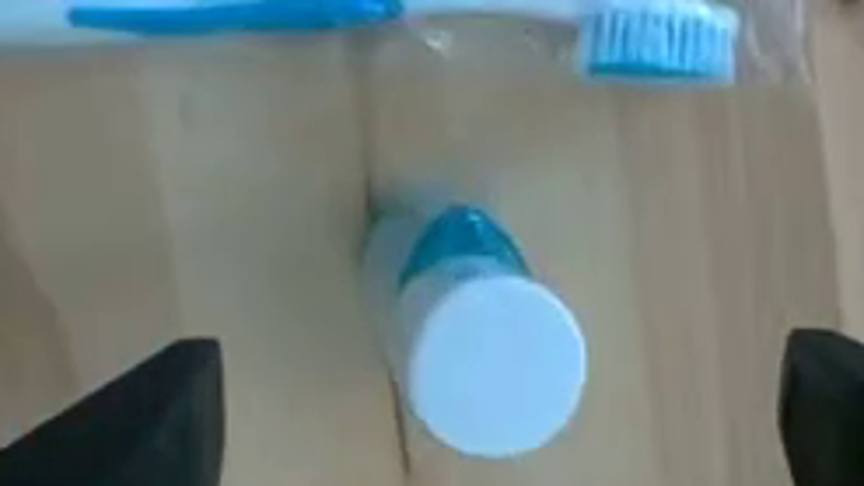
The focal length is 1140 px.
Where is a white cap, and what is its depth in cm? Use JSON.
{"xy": [491, 351], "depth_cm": 14.0}
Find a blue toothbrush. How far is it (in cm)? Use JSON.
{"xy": [655, 36], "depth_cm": 21.6}
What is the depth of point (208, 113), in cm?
21.9
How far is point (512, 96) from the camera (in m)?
0.226
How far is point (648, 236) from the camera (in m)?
0.233
